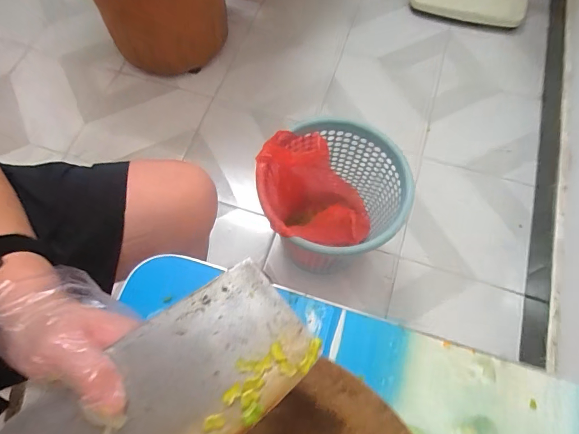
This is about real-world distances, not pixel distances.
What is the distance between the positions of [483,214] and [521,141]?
0.242 m

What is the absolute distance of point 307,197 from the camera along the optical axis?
34.74 inches

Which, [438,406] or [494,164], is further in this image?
[494,164]

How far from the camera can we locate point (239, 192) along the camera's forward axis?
3.235 feet

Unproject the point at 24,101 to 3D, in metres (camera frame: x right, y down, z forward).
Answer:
(-0.699, -0.305, 1.019)

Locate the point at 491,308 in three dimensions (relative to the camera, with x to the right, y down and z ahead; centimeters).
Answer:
(45.1, 20.4, 86.2)

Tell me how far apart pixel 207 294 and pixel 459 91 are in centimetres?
107.8

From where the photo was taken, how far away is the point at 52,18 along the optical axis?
1183mm

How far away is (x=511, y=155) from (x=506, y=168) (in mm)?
41

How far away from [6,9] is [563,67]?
1617mm

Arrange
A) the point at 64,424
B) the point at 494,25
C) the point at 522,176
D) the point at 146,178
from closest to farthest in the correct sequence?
the point at 64,424 < the point at 146,178 < the point at 522,176 < the point at 494,25

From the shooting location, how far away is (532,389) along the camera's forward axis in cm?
36.2

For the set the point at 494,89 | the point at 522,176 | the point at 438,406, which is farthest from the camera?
the point at 494,89

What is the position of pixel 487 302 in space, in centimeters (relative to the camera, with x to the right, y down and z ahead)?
(44.6, 19.3, 86.9)

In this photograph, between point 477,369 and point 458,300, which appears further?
point 458,300

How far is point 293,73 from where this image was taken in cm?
136.5

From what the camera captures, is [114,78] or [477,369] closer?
[477,369]

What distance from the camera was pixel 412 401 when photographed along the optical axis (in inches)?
14.18

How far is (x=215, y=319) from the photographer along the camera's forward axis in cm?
25.9

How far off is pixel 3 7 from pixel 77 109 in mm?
519

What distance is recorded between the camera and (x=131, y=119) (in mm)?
1047

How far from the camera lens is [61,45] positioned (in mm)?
1166

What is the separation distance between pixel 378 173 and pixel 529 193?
461 mm
